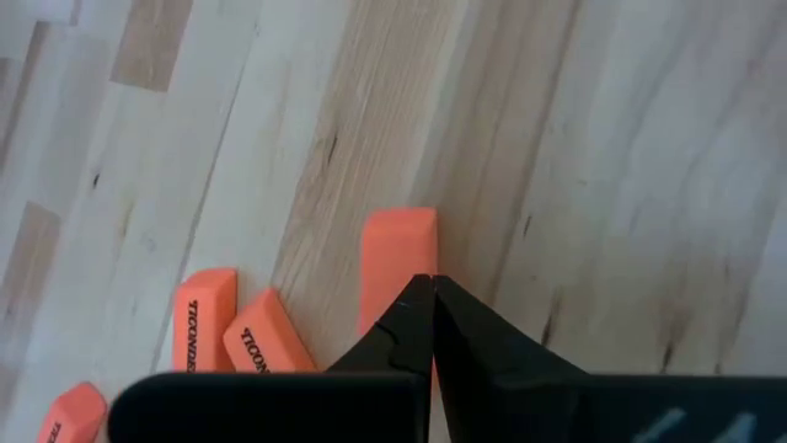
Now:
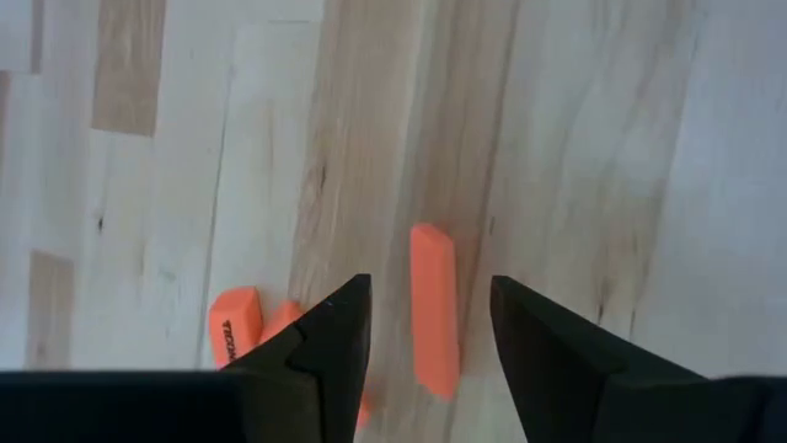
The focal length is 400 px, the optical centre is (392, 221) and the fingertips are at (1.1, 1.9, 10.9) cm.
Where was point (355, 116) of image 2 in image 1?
[380, 81]
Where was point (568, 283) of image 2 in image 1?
[625, 312]
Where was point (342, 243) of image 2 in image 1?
[340, 228]
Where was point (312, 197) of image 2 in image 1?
[317, 170]
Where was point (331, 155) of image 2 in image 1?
[345, 125]
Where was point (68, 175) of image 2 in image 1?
[77, 127]
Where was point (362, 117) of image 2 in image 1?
[387, 83]
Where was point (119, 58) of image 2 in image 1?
[151, 11]
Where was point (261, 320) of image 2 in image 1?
[234, 307]
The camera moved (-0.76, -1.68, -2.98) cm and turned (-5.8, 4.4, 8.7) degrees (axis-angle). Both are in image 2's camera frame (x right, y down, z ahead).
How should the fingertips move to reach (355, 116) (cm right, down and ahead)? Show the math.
Match in image 1: (380, 81)
Lens distortion: small
Corrected for the turn = (380, 81) rotated by (5.8, -4.4, -8.7) degrees = (323, 39)
Disparity in y = 39 − 116 = -77 px
Pixels from centre = 39 − 221 = -182 px
Depth = (focal length × move down − pixels from centre × move ahead) ÷ disparity = (400 × (-1.68) − (-182) × (-2.98)) ÷ (-77) = (-672 − 542.36) ÷ (-77) = -1214.36 ÷ (-77) = 15.8 cm
Right of the camera = (x − centre x) × depth ÷ focal length = (355 − 392) × 15.8 ÷ 400 = -1.5 cm
Down from the camera = (y − centre y) × depth ÷ focal length = (116 − 221) × 15.8 ÷ 400 = -4.1 cm
Offset = (right, down, depth) − fingertips = (-1.5, -4.1, 15.8) − (1.1, 1.9, 10.9) = (-2.6, -6.0, 4.9) cm
Between the fingers? no
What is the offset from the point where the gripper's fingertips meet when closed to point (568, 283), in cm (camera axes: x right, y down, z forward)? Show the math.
Match in image 1: (625, 312)
Lens distortion: small
Corrected for the turn = (625, 312) rotated by (5.8, -4.4, -8.7) degrees = (590, 236)
Disparity in y = 236 − 283 = -47 px
Pixels from centre = 236 − 221 = 15 px
Depth = (focal length × move down − pixels from centre × move ahead) ÷ disparity = (400 × (-1.68) − 15 × (-2.98)) ÷ (-47) = (-672 − (-44.7)) ÷ (-47) = -627.3 ÷ (-47) = 13.3 cm
Right of the camera = (x − centre x) × depth ÷ focal length = (568 − 392) × 13.3 ÷ 400 = 5.9 cm
Down from the camera = (y − centre y) × depth ÷ focal length = (283 − 221) × 13.3 ÷ 400 = 2.1 cm
Offset = (right, down, depth) − fingertips = (5.9, 2.1, 13.3) − (1.1, 1.9, 10.9) = (4.8, 0.2, 2.4) cm
Between the fingers? no
